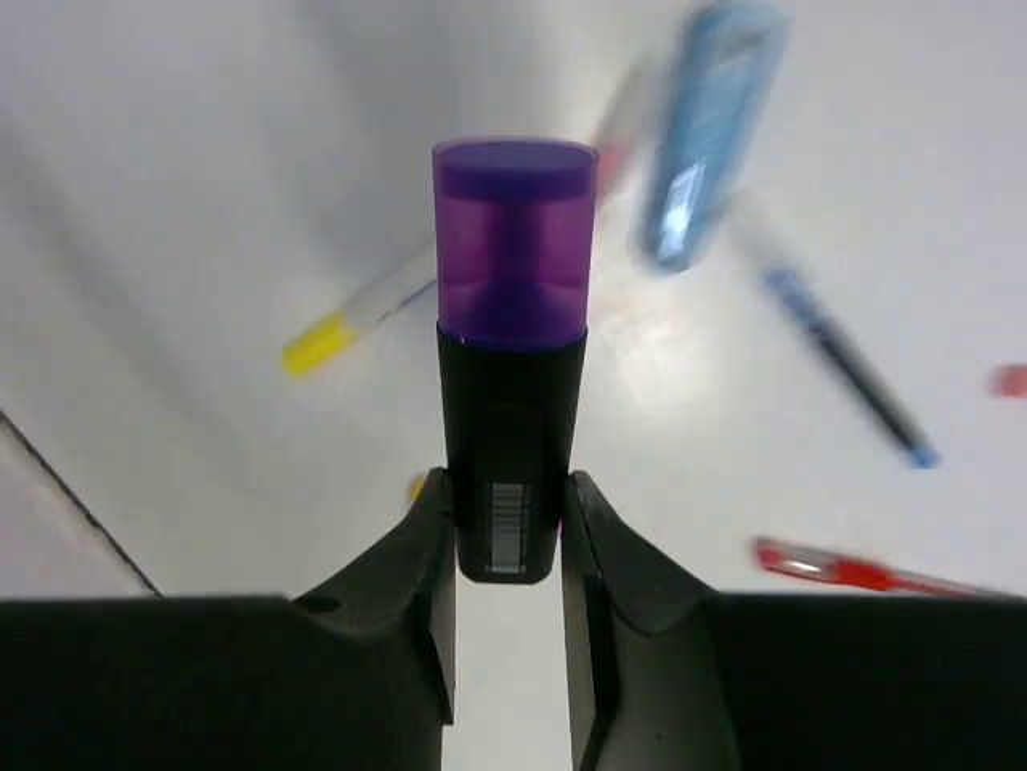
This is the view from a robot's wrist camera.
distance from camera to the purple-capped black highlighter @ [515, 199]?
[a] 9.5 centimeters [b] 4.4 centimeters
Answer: [a] 9.5 centimeters
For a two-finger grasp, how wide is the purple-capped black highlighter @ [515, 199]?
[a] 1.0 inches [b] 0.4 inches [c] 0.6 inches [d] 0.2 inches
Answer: [a] 1.0 inches
